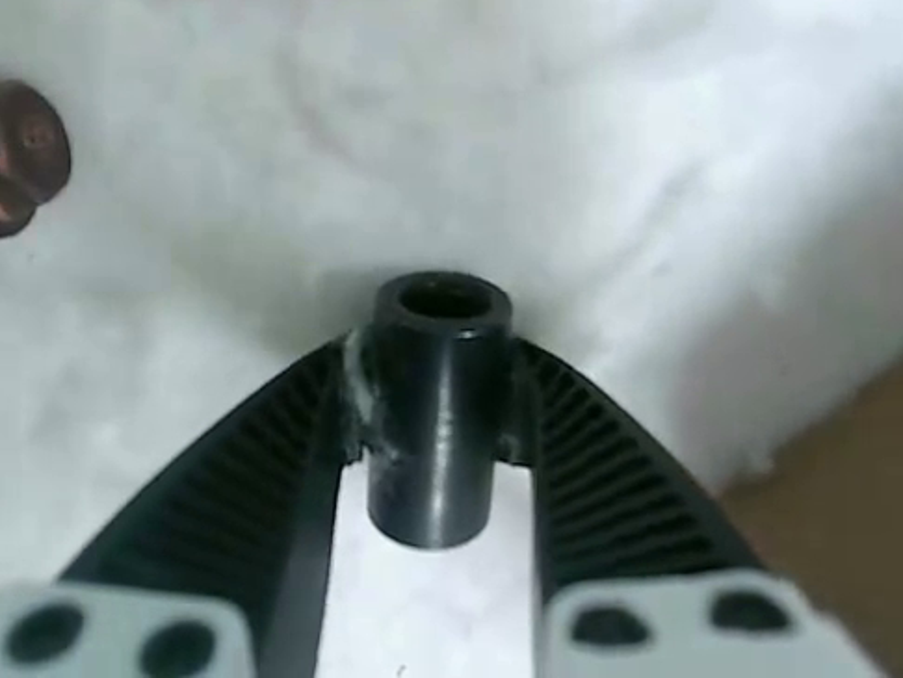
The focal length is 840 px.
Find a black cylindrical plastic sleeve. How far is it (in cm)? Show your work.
Pixel: (439, 428)
Edge pixels: (439, 273), (439, 548)
Size in pixels = 548 - 273 = 275 px
True size: about 4.1 cm
Depth = focal length * true size / size in pixels = 840 * 4.1 / 275 = 12.5 cm
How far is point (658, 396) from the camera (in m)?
0.136
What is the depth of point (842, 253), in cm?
12.5
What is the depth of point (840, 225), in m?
0.123
